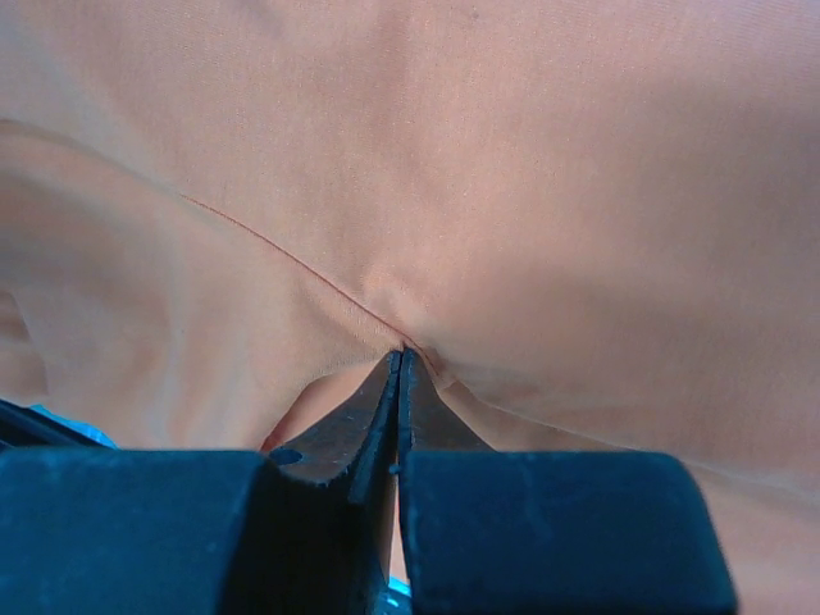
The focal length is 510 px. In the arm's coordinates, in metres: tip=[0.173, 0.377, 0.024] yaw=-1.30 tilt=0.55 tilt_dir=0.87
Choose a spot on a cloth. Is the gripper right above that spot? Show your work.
Cloth: pixel (556, 197)
Going straight down, the gripper lands at: (410, 355)
Gap right in the picture ≈ 0.038 m
Gap up in the picture ≈ 0.052 m
Picture right, in the arm's axes = (cos(yaw), sin(yaw)) = (cos(-1.30), sin(-1.30)) = (0.267, -0.964)
Picture up, in the arm's axes = (-sin(yaw), cos(yaw)) = (0.964, 0.267)
Move = gap right × picture right + gap up × picture up = 0.038 × (0.267, -0.964) + 0.052 × (0.964, 0.267) = (0.060, -0.023) m
Target = tip + move = (0.173, 0.377) + (0.060, -0.023) = (0.233, 0.354) m
Length of the move = √(0.060² + (-0.023)²) = 0.064 m
Lined up (within 0.02 m)? 0.064 ≥ 0.02, so no
